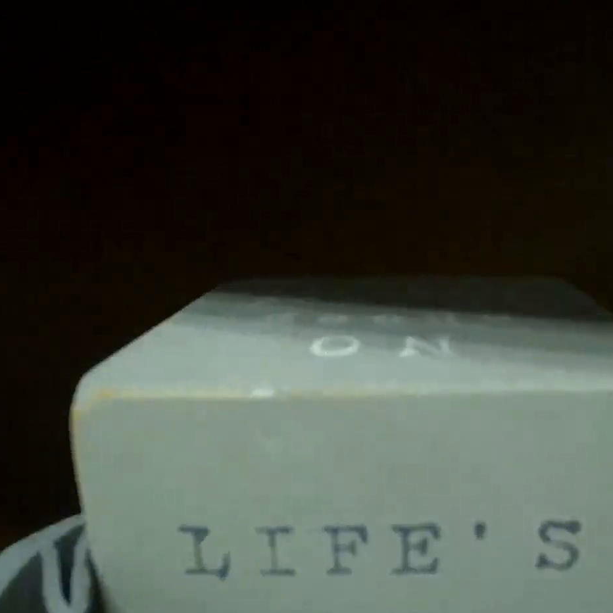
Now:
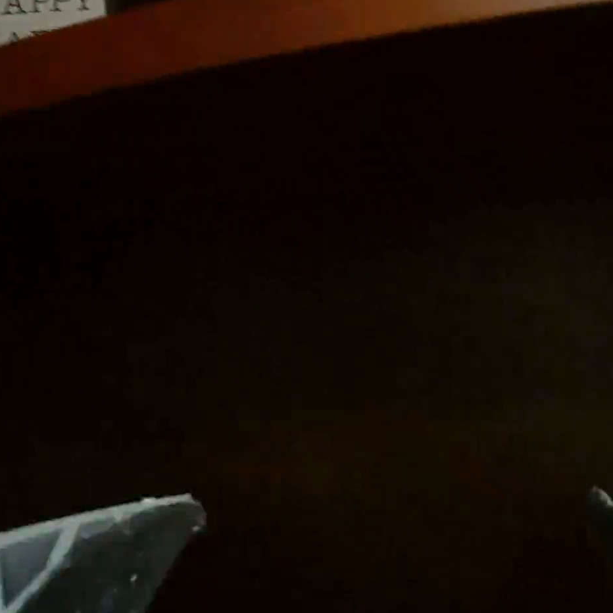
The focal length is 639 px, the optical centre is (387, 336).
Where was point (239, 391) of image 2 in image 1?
[454, 190]
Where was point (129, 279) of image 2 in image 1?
[307, 34]
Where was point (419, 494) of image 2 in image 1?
out of view
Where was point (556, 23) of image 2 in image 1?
moved
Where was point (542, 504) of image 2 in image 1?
out of view
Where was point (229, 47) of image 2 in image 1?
moved
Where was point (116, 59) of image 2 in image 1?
moved
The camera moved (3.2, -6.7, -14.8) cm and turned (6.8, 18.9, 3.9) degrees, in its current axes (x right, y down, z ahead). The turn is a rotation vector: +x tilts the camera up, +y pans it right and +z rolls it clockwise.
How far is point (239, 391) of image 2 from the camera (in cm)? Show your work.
In image 1: (454, 190)
Lens distortion: small
With the camera's turn undone = (454, 190) rotated by (-6.8, -18.9, -3.9) degrees = (234, 269)
Parallax in y = 269 - 391 = -122 px
Pixels from centre = 269 - 336 = -67 px
Depth = (focal length * move down - pixels from centre * move ahead) / parallax = (639 * (-6.7) - (-67) * (-14.8)) / (-122) = (-4281.3 - 991.6) / (-122) = -5272.9 / (-122) = 43.2 cm
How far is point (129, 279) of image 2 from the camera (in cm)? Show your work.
In image 1: (307, 34)
Lens distortion: too large to triangulate
Estimated depth: about 44.0 cm
